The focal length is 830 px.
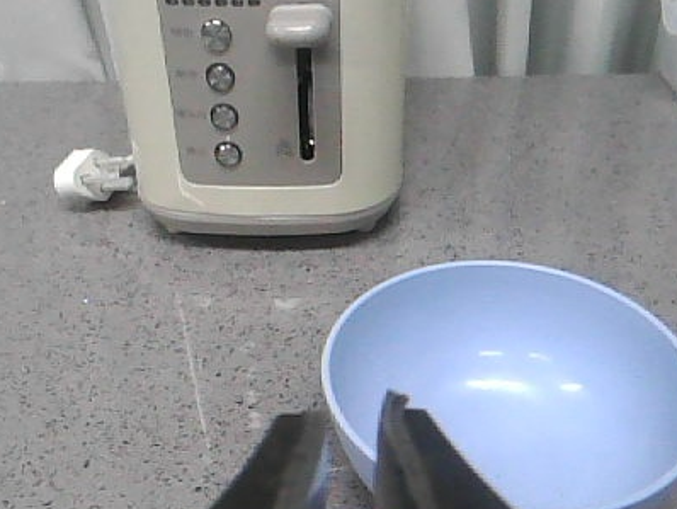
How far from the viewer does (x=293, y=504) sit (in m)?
0.090

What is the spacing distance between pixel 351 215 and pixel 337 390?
16.1 centimetres

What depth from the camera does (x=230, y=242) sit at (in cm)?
47.4

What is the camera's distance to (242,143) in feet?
1.384

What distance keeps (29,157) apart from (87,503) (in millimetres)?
313

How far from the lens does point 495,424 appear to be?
1.142 ft

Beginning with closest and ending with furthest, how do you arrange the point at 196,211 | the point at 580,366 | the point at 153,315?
the point at 580,366
the point at 153,315
the point at 196,211

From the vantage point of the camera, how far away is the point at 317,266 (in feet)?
1.483

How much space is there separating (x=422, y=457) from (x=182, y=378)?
0.290 m

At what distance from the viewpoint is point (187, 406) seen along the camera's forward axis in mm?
365

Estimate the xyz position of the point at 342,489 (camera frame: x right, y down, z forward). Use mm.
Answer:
(2, 92, 327)

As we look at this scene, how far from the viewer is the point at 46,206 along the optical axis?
1.673 ft

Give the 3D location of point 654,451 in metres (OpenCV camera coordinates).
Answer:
(0.114, 0.071, 0.299)

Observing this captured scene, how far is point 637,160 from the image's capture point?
54.9 cm

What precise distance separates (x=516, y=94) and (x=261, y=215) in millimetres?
286

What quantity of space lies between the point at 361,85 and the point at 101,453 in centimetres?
20.8

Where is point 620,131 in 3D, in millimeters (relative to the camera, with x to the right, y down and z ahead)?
(197, -86, 586)

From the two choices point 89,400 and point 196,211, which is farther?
point 196,211

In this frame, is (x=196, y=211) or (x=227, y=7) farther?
(x=196, y=211)

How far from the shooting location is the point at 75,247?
472 mm

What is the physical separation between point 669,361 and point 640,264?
148 mm

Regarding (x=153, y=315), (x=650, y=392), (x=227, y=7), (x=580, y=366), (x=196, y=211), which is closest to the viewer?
(x=650, y=392)

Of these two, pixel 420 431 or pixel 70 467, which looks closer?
pixel 420 431
